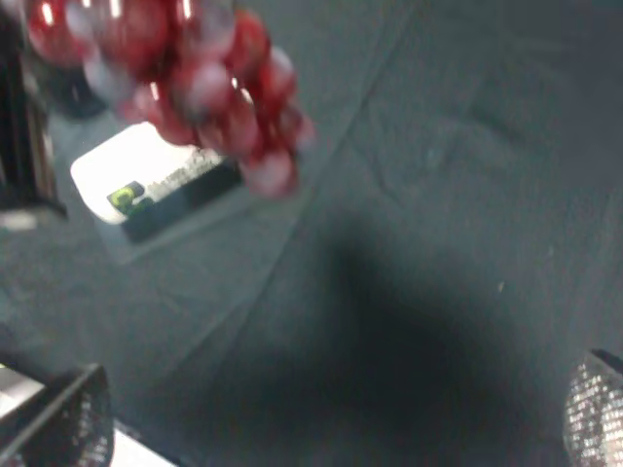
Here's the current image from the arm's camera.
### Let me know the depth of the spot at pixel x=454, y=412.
41.0 cm.

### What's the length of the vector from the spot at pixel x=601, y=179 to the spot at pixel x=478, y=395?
18.1 cm.

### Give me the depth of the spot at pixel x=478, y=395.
41.0 cm.

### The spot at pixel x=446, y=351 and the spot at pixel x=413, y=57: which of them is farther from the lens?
The spot at pixel x=413, y=57.

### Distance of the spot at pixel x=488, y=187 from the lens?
44.7 cm.

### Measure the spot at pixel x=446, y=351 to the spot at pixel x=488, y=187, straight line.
12.7 cm.

